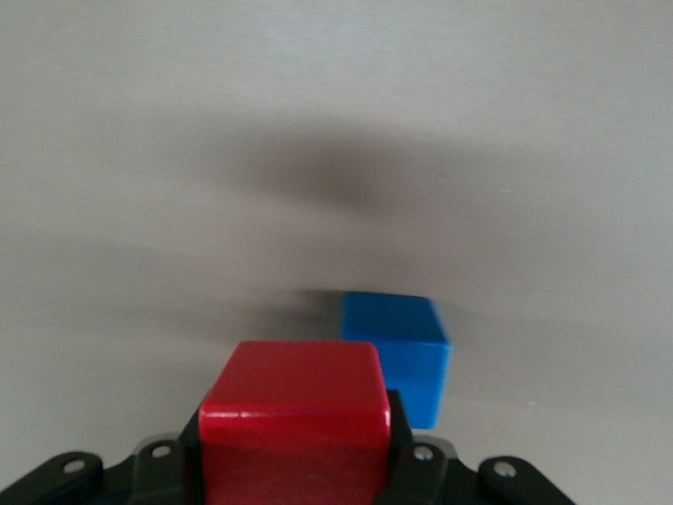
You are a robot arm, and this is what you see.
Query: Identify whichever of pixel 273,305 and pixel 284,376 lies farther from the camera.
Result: pixel 273,305
